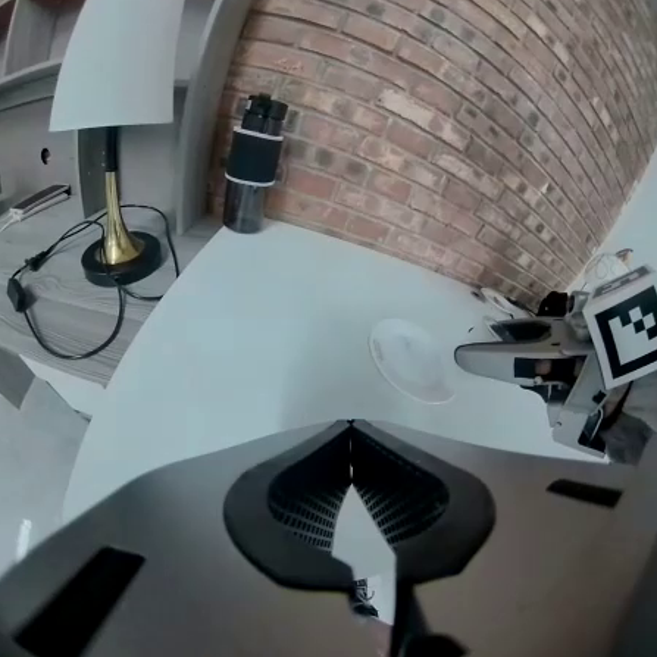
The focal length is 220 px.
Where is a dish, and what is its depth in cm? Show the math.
Pixel: (412, 362)
Edges: (376, 324), (451, 399)
Size in the image = sqrt((451 - 376)**2 + (399 - 324)**2) = 106 px
Real size ~ 15.1 cm
Depth = focal length * real size / size in the image = 220 * 15.1 / 106 = 31.3 cm
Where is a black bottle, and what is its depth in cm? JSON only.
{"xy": [249, 165], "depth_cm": 31.2}
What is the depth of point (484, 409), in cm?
28.5
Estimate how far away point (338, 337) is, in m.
0.30
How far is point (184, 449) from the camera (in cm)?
13.9
